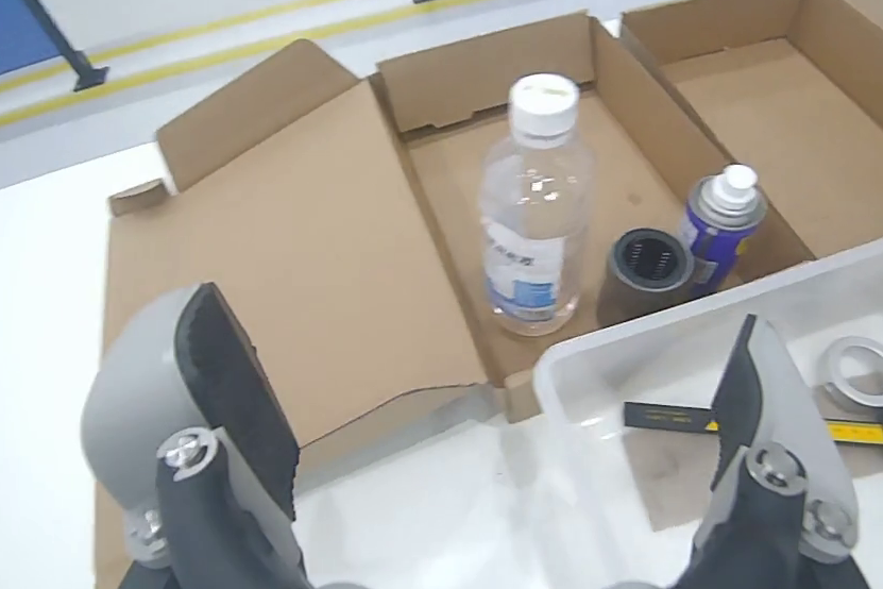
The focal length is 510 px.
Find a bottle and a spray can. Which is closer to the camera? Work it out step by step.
Bottle: at (536, 177), depth ≈ 25.7 cm
Spray can: at (725, 208), depth ≈ 29.3 cm
Depths: 25.7 < 29.3
Answer: bottle
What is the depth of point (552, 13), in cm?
206.8
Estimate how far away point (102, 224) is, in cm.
46.2
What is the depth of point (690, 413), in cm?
32.3
